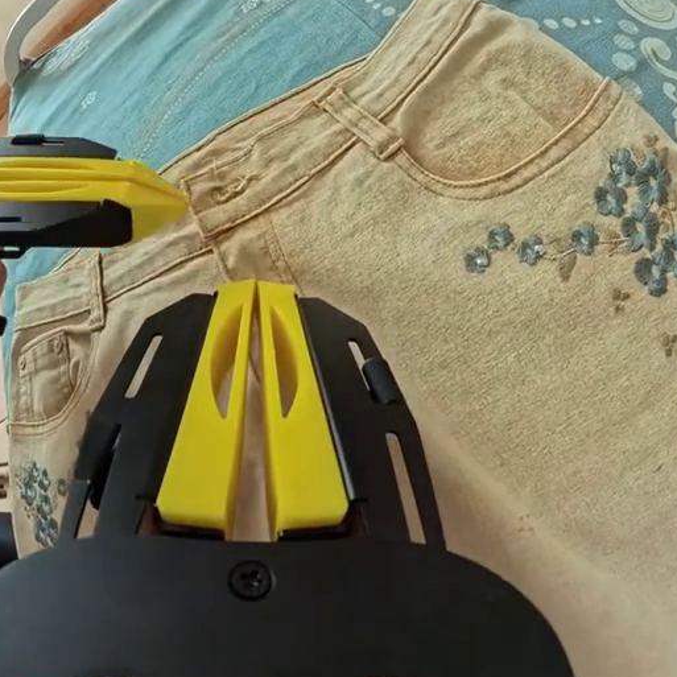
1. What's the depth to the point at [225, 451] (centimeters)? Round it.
about 7 cm
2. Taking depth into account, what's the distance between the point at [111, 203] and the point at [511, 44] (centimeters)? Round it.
about 21 cm
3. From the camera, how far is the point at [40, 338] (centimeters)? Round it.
about 20 cm
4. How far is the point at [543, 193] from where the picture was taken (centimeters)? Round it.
about 14 cm
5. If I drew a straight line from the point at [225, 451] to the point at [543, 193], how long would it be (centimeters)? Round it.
about 16 cm
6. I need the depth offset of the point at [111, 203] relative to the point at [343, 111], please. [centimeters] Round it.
about -7 cm
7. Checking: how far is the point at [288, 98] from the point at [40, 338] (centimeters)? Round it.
about 24 cm
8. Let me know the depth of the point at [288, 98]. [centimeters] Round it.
about 19 cm
